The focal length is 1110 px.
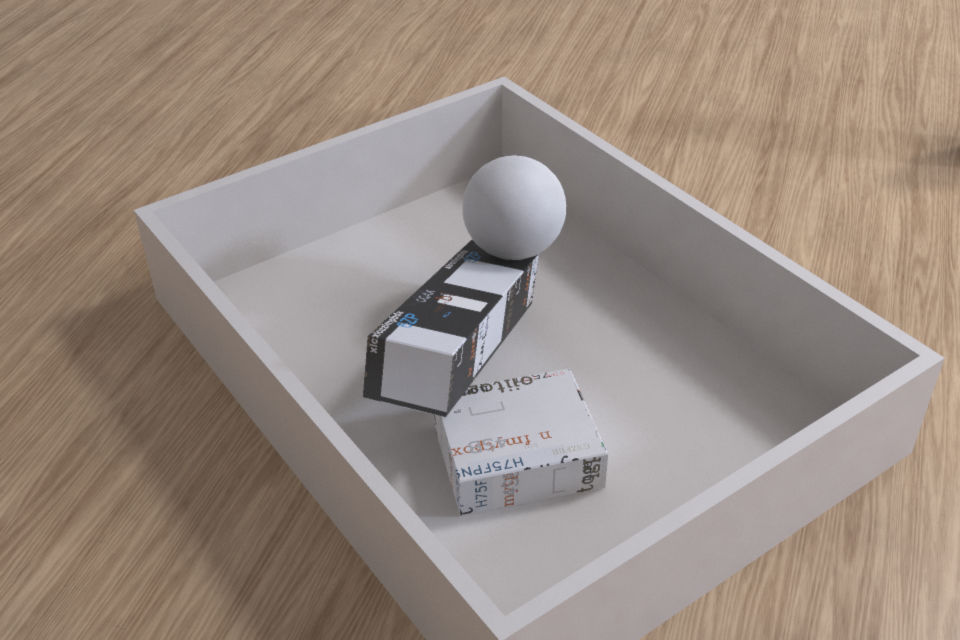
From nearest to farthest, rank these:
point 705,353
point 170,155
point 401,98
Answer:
point 705,353 < point 170,155 < point 401,98

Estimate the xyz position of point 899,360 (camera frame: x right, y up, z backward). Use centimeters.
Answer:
(23.4, -2.3, -61.6)

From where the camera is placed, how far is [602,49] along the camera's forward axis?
104.5cm

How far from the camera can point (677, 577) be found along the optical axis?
54.3cm

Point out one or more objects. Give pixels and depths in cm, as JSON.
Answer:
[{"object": "ball", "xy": [514, 207], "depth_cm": 67.8}]

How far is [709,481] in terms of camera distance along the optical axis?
63.0 centimetres

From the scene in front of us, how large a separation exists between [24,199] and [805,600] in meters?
0.646

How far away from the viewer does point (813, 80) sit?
3.260 feet

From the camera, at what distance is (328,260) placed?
79.4cm

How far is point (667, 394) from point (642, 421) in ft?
0.096

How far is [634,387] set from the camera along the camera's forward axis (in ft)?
2.263

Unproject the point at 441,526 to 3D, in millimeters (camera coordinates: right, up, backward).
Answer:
(-21, -113, -608)

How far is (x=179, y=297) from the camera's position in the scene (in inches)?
27.90

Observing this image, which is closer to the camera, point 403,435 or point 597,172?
point 403,435

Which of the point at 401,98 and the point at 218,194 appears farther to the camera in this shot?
the point at 401,98

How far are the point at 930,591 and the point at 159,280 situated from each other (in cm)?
50.4

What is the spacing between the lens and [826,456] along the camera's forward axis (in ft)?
1.886

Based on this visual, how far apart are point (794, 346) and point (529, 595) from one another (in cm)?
23.8
